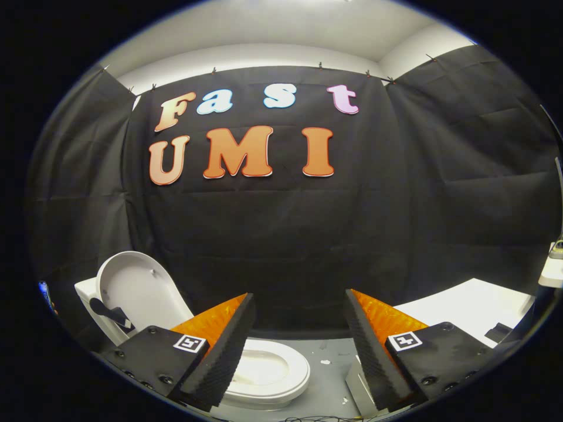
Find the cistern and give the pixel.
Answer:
(86, 290)

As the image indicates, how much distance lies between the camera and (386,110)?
987 mm

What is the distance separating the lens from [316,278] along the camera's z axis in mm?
1078

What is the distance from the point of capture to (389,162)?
1006 mm

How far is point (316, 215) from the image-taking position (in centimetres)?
105.9

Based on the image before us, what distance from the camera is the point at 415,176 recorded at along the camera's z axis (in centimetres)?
94.2

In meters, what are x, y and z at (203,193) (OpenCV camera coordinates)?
(-0.473, -0.124, 1.065)

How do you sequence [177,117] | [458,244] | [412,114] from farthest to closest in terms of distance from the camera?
[177,117]
[412,114]
[458,244]

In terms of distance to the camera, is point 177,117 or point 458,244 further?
point 177,117

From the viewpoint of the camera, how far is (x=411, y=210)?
1000 mm

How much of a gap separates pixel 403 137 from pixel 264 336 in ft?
6.521

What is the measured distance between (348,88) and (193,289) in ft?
6.512

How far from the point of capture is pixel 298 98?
3.373 feet

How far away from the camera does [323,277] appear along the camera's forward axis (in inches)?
42.33

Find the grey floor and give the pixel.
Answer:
(331, 375)

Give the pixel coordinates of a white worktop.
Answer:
[466,308]

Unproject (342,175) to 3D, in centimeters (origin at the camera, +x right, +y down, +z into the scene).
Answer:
(35.3, -24.0, 104.6)

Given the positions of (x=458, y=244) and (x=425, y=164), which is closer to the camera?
(x=458, y=244)

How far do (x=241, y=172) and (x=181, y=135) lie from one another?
563 millimetres

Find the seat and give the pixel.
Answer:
(278,375)

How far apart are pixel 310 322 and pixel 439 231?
3.626ft
